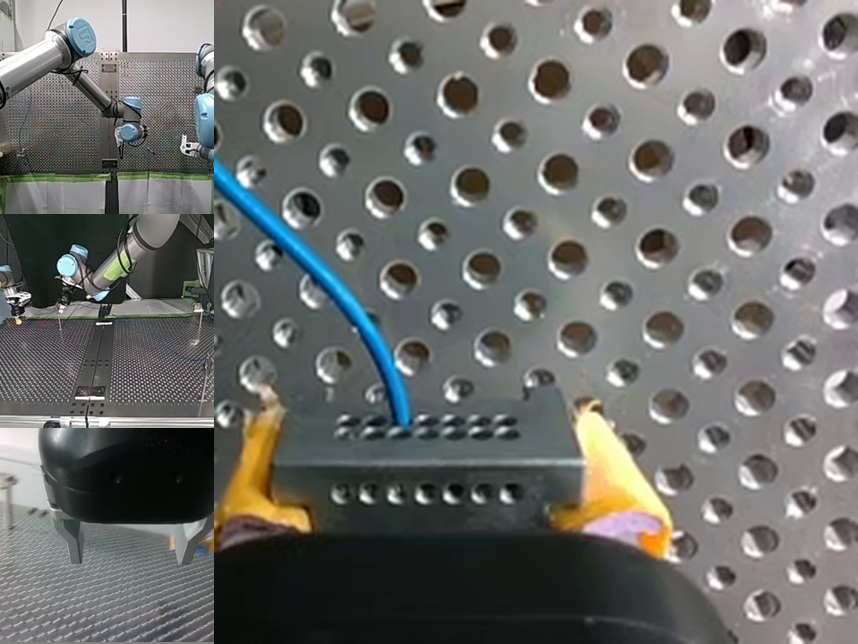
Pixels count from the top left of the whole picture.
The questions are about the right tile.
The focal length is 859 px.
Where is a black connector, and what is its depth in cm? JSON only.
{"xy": [432, 479], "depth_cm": 11.2}
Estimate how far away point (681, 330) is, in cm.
20.5
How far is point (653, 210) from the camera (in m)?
0.196
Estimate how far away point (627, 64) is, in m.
0.190
